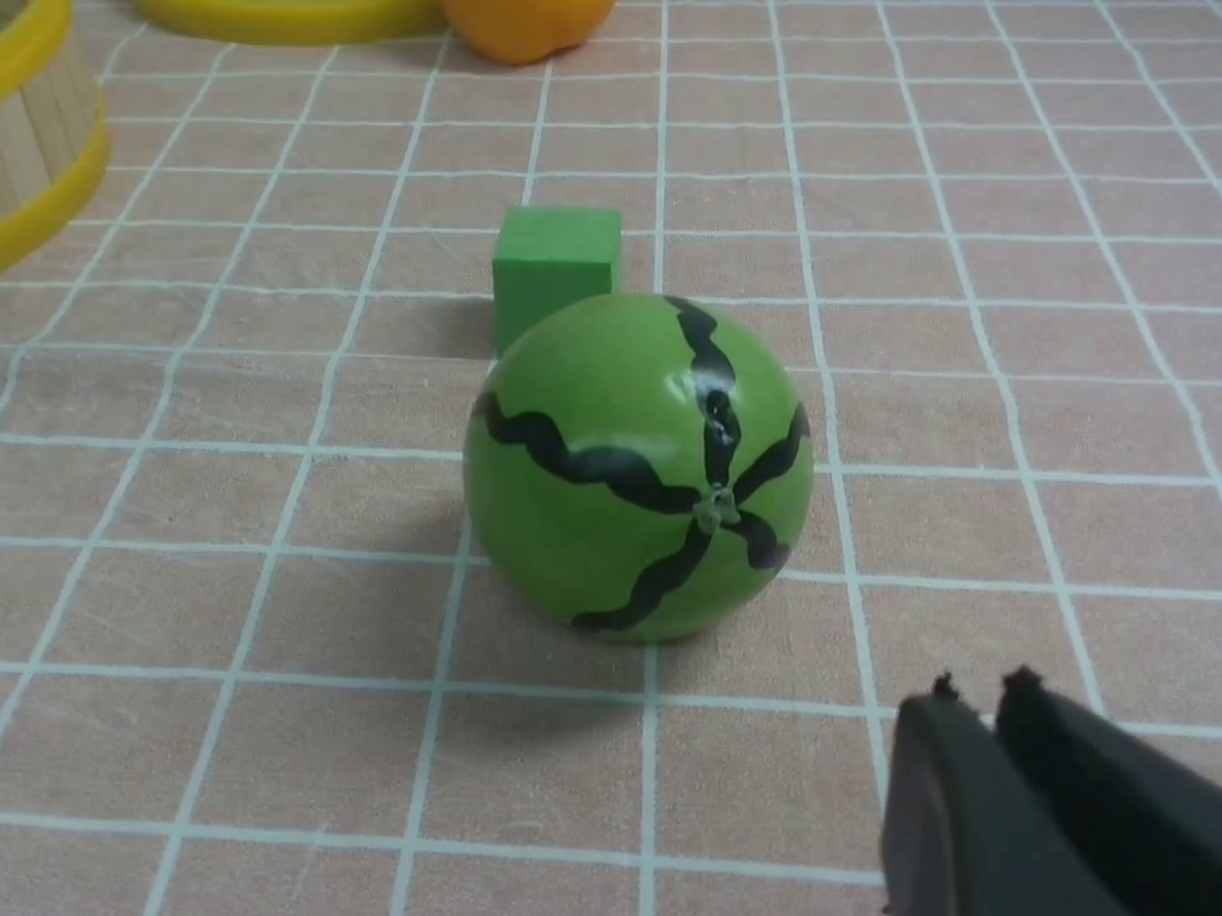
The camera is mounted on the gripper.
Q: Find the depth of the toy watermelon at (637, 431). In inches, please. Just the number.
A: 9.2
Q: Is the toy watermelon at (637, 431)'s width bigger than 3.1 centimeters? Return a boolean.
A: true
